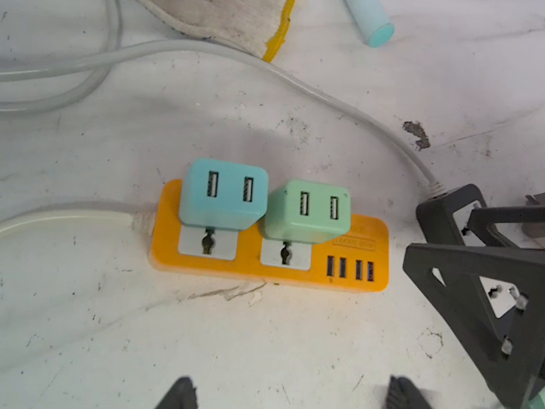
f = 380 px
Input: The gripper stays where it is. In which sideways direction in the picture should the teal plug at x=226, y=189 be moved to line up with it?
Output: right
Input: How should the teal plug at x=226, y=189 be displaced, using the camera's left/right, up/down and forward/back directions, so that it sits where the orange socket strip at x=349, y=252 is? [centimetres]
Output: right by 7.0, down by 4.1, forward by 7.1
